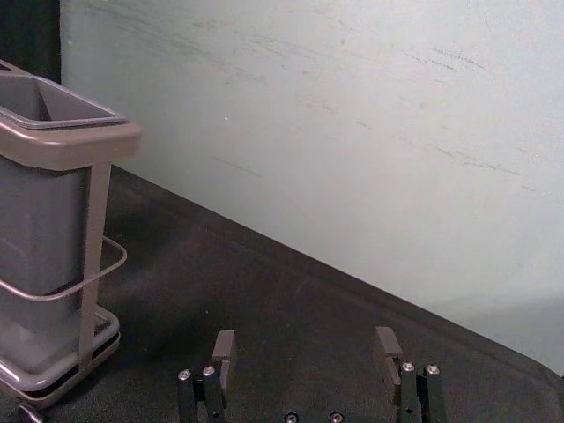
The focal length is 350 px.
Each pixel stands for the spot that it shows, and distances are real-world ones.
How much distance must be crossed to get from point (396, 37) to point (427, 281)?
1.530 feet

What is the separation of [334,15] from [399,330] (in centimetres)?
51.5

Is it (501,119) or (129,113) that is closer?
(501,119)

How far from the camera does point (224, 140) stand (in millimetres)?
730

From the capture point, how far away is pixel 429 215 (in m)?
0.658

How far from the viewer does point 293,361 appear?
289mm

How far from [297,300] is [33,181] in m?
0.261

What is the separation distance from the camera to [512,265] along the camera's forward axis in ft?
2.114

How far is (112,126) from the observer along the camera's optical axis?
15.9cm

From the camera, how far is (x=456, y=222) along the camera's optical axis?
64.6 cm

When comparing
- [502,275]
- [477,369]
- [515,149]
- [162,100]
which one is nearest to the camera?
[477,369]

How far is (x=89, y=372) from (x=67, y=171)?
5.83 inches

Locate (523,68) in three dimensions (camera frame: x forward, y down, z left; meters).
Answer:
(0.533, -0.224, -0.376)

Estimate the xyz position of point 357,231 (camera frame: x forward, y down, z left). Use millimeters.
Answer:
(713, 39, -156)

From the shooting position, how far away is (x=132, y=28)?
70.5cm

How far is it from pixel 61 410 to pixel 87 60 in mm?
780

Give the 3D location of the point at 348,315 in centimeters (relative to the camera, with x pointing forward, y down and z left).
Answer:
(35.6, 10.7, -6.9)

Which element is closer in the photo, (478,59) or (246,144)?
(478,59)

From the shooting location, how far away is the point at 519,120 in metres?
0.558

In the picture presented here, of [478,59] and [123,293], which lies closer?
[123,293]

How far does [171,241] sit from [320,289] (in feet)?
0.551

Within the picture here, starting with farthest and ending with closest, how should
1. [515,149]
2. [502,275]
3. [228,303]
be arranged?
[502,275]
[515,149]
[228,303]

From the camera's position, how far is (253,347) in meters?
0.288
